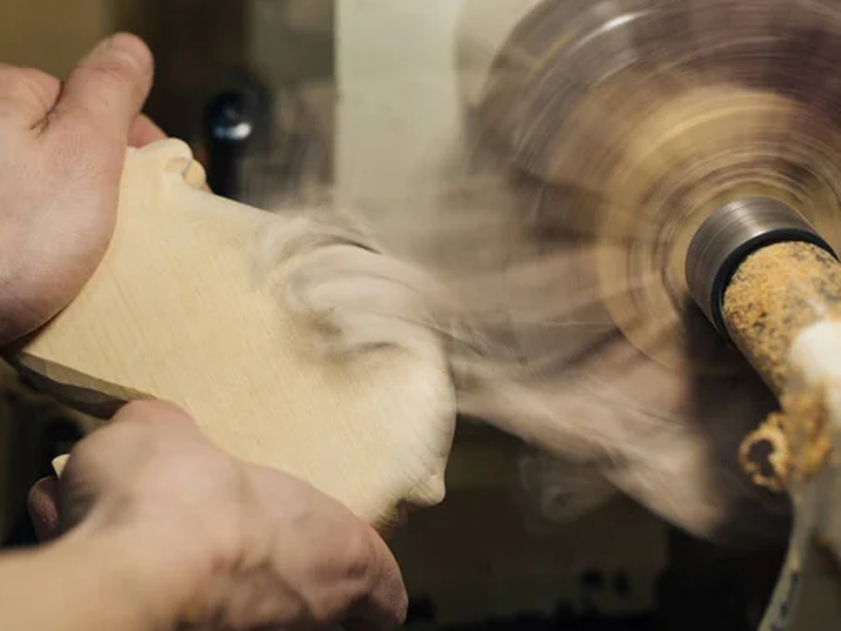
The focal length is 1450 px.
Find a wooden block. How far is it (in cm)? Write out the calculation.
Position in the image: (243, 350)
Edge pixels: (104, 260), (443, 473)
Apparent span = sqrt((443 - 104)^2 + (473 - 260)^2) = 400 px
True span: about 18.0 cm
Depth = focal length * true span / apparent span = 1450 * 18.0 / 400 = 65.2 cm
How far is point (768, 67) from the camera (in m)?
0.652
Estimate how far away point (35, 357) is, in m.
0.667
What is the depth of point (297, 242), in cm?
68.0
